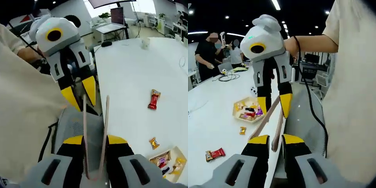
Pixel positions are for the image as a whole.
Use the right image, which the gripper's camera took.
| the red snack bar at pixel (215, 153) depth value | 0.17 m |
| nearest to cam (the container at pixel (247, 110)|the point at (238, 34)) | the container at pixel (247, 110) |
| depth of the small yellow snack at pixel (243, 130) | 0.31 m |
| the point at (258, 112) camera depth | 0.41 m |
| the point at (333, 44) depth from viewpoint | 0.22 m |
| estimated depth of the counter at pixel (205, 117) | 0.32 m |
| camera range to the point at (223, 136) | 0.26 m |
